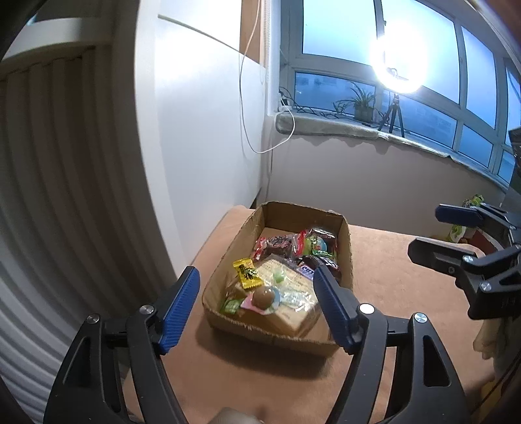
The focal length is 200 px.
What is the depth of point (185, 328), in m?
0.229
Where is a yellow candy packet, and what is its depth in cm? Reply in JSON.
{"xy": [248, 276], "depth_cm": 26.1}
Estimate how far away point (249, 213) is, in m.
0.489
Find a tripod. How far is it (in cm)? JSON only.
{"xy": [395, 106], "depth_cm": 62.4}
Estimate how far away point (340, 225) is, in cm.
36.6
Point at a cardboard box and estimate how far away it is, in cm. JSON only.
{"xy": [274, 218], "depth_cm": 41.3}
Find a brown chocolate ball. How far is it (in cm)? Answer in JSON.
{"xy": [263, 298], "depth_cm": 22.5}
